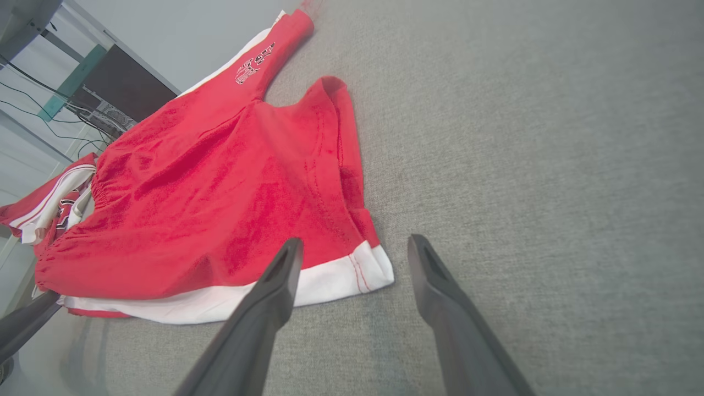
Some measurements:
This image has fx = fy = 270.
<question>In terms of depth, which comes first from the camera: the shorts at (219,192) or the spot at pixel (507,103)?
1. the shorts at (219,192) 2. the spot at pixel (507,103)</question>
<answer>2</answer>
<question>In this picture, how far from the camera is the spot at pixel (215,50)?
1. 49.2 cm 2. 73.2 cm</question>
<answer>2</answer>
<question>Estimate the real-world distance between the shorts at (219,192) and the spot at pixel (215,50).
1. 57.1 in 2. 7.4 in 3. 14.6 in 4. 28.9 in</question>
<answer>4</answer>
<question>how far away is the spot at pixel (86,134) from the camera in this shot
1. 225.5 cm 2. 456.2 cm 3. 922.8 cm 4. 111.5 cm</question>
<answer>1</answer>
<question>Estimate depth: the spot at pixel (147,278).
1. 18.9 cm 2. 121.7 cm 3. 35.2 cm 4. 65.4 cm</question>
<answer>1</answer>
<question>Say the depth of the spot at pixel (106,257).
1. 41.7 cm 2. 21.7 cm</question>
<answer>2</answer>
